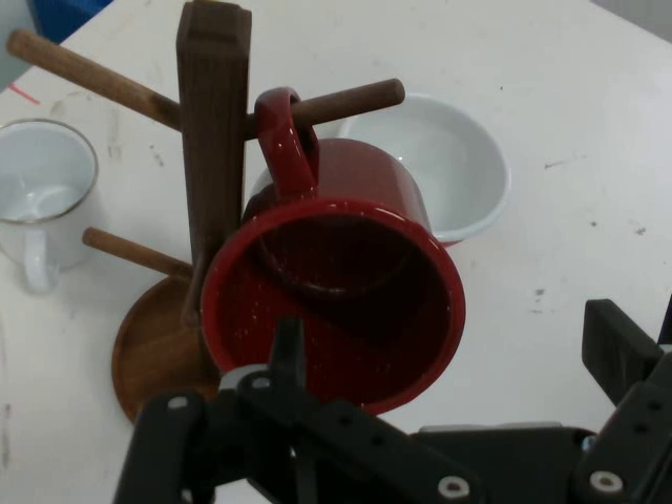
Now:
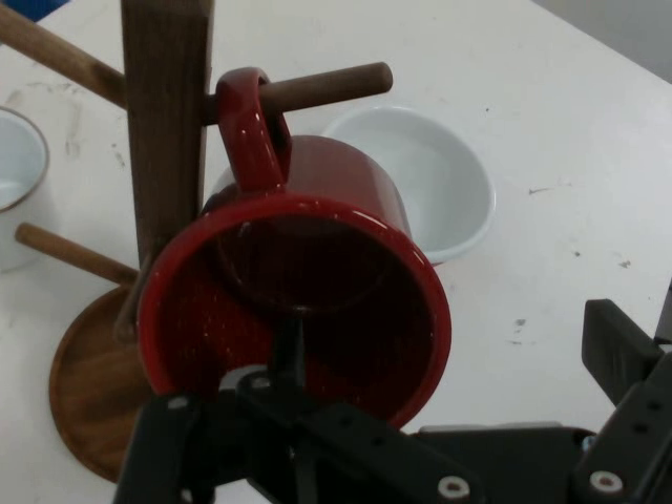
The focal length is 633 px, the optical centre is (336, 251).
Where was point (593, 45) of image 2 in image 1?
[604, 17]
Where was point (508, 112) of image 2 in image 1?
[522, 90]
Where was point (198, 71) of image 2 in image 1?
[241, 100]
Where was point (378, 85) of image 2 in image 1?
[393, 99]
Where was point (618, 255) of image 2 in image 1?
[634, 223]
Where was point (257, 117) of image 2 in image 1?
[291, 131]
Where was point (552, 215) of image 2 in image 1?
[568, 188]
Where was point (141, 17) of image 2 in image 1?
[194, 61]
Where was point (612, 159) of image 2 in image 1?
[626, 129]
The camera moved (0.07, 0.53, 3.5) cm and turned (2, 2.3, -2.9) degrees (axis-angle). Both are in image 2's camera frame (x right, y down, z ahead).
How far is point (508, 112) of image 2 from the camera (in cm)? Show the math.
In image 1: (522, 90)
Lens distortion: small
Corrected for the turn = (522, 90) rotated by (-2, -2.3, 2.9) degrees = (501, 124)
Disparity in y = 124 - 112 = 12 px
Pixels from centre = 124 - 251 = -127 px
Depth = (focal length * move down - pixels from centre * move ahead) / disparity = (633 * 0.53 - (-127) * 3.5) / 12 = (335.49 - (-444.5)) / 12 = 779.99 / 12 = 65.0 cm
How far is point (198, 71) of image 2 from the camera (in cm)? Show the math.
In image 1: (241, 100)
Lens distortion: small
Corrected for the turn = (241, 100) rotated by (-2, -2.3, 2.9) degrees = (223, 117)
Disparity in y = 117 - 71 = 46 px
Pixels from centre = 117 - 251 = -134 px
Depth = (focal length * move down - pixels from centre * move ahead) / disparity = (633 * 0.53 - (-134) * 3.5) / 46 = (335.49 - (-469)) / 46 = 804.49 / 46 = 17.5 cm
